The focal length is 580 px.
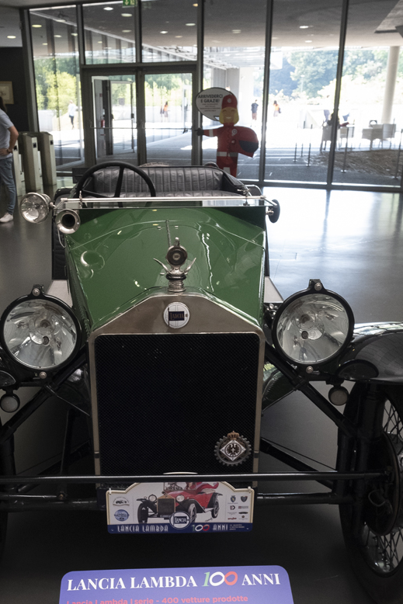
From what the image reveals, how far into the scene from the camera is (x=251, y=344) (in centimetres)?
152

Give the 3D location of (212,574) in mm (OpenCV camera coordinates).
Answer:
(31, 791, 1634)

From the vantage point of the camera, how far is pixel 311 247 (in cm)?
638

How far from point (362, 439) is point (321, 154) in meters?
9.78

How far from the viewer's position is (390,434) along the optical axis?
1770 mm

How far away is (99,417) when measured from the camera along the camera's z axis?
1.55m

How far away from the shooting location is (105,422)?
1.56 meters

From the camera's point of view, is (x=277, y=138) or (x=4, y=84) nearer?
(x=277, y=138)

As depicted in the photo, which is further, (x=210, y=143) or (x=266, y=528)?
(x=210, y=143)

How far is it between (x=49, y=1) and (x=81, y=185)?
921 centimetres

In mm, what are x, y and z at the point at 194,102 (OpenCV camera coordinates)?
(-131, -3392, 10062)

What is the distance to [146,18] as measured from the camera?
10.5 metres

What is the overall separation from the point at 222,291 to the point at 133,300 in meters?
0.39

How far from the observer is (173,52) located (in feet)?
34.7

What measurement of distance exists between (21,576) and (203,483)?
28.9 inches

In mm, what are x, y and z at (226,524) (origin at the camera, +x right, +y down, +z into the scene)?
(71, 636, 1619)

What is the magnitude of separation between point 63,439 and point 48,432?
9 cm

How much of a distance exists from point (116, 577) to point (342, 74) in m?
10.2

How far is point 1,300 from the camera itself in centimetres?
453

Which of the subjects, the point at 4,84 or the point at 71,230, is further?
the point at 4,84

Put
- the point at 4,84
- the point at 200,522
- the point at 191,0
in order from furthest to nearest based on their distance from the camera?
the point at 4,84, the point at 191,0, the point at 200,522

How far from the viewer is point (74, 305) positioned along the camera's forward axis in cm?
213

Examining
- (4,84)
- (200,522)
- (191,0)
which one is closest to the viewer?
(200,522)
